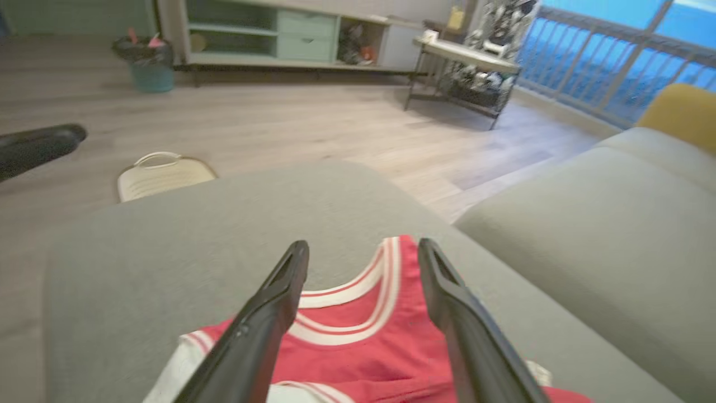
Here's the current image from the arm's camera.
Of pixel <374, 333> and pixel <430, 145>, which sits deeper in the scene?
pixel <430, 145>

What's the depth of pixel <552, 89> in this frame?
roughly 327 cm

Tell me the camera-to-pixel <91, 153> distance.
roughly 104 cm

